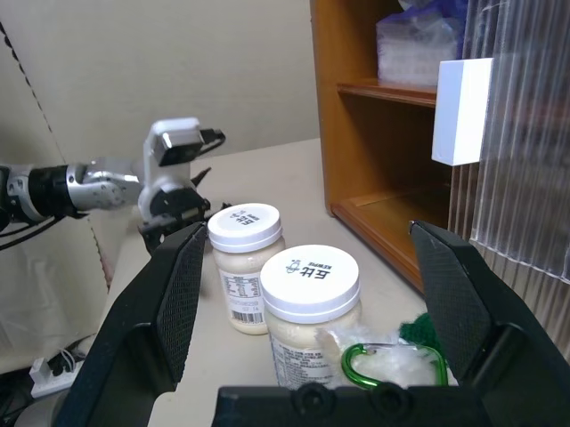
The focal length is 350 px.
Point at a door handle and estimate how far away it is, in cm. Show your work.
Position in the image: (460, 110)
Opposite edges: (455, 165), (466, 60)
Size in pixels = √((466 − 455)² + (165 − 60)²) = 106 px
Real size ≈ 5.4 cm
Distance = focal length × real size ÷ size in pixels = 350 × 5.4 ÷ 106 = 17.8 cm
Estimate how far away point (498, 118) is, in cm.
18.0
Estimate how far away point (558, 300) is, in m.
0.172
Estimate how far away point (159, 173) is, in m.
0.350
